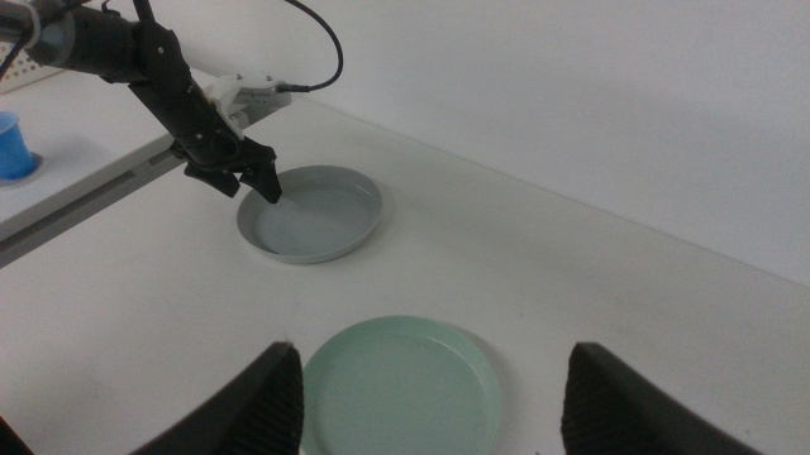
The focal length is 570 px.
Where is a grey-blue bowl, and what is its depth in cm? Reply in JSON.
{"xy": [310, 216], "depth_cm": 73.5}
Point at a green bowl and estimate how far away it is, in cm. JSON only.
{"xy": [404, 378], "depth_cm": 53.6}
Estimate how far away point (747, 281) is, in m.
0.61
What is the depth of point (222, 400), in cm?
9.0
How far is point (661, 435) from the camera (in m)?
0.08
